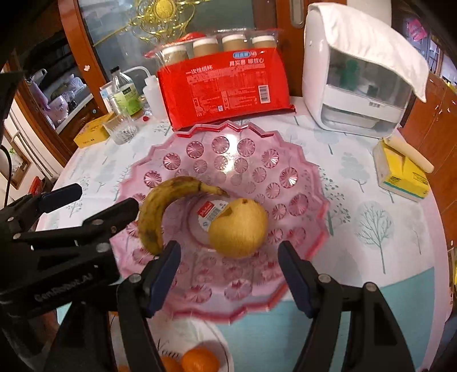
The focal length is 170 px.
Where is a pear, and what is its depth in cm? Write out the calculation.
Location: (240, 229)
Endpoints: (218, 253), (261, 206)
Size in pixels = sqrt((261 - 218)^2 + (253 - 206)^2) = 64 px
Actual size ≈ 7.1 cm
Depth = focal length * actual size / size in pixels = 170 * 7.1 / 64 = 18.9 cm
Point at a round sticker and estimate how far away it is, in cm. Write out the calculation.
Location: (209, 213)
Endpoints: (199, 225), (218, 199)
Size in pixels = sqrt((218 - 199)^2 + (225 - 199)^2) = 32 px
Actual size ≈ 4.8 cm
Depth = focal length * actual size / size in pixels = 170 * 4.8 / 32 = 25.5 cm
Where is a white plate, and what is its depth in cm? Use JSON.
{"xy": [182, 329], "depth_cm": 17.5}
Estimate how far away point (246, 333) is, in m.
0.17
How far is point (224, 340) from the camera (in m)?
0.16
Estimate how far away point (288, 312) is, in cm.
17.4
